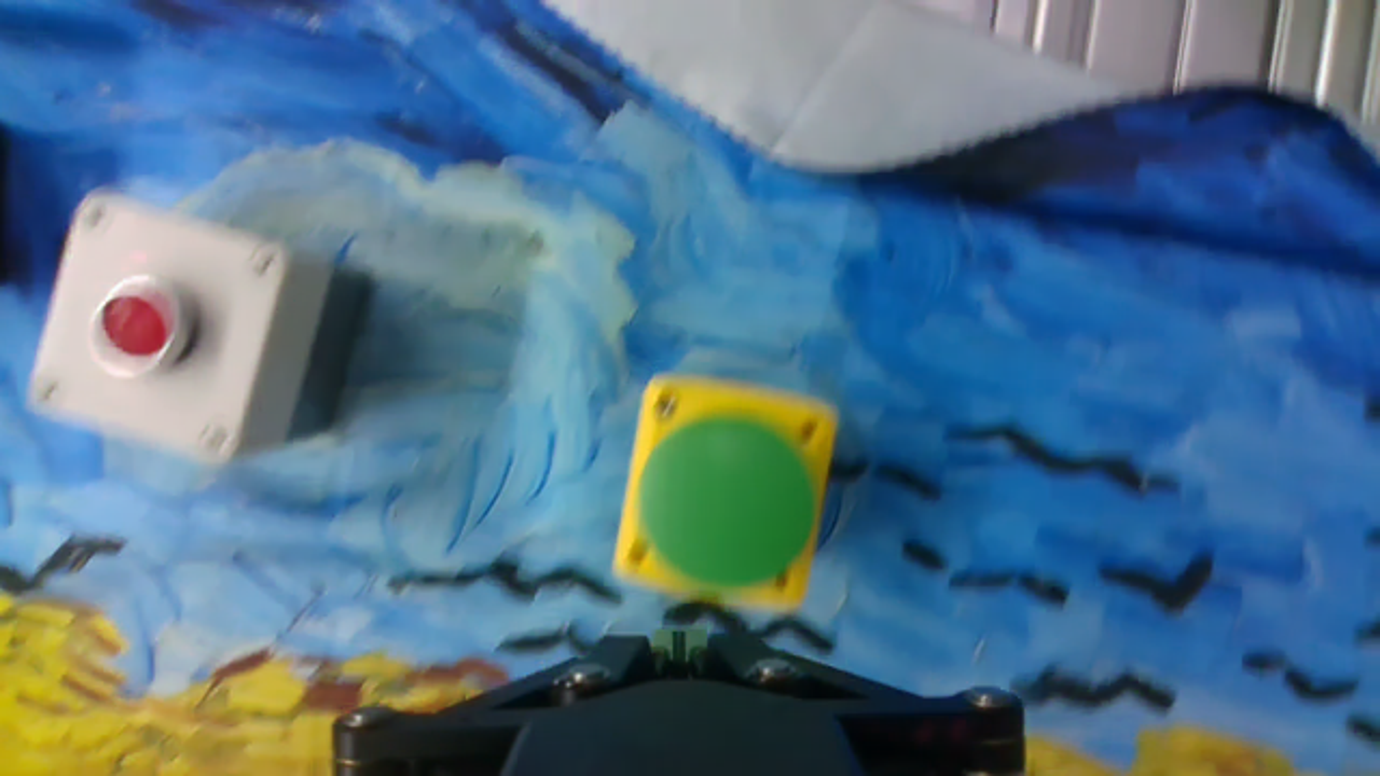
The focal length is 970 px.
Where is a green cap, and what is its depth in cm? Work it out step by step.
Pixel: (725, 494)
Edge pixels: (639, 502), (813, 502)
Size in the image = 813 - 639 = 174 px
Physical size: about 5.9 cm
Depth = focal length * physical size / size in the image = 970 * 5.9 / 174 = 32.9 cm
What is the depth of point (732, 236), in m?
0.407
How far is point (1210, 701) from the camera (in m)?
0.411
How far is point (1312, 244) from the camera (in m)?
0.397
